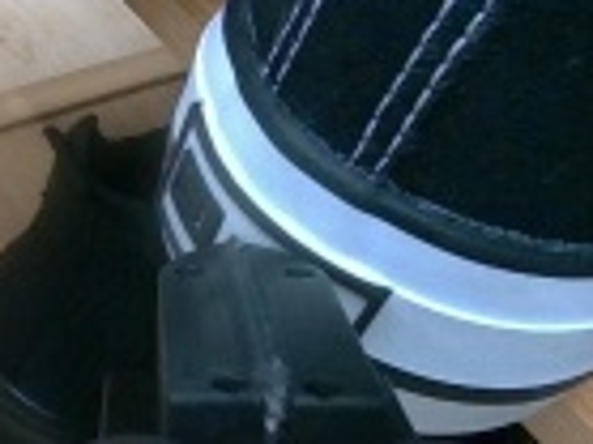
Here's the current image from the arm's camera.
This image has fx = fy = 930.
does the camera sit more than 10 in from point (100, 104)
yes
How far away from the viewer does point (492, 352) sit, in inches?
roughly 4.9 in
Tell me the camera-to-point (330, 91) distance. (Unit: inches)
roughly 5.0 in
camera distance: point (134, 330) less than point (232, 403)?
no
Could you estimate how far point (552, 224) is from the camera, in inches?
roughly 4.9 in
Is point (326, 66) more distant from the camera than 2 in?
yes
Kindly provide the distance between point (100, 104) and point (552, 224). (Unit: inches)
roughly 12.7 in
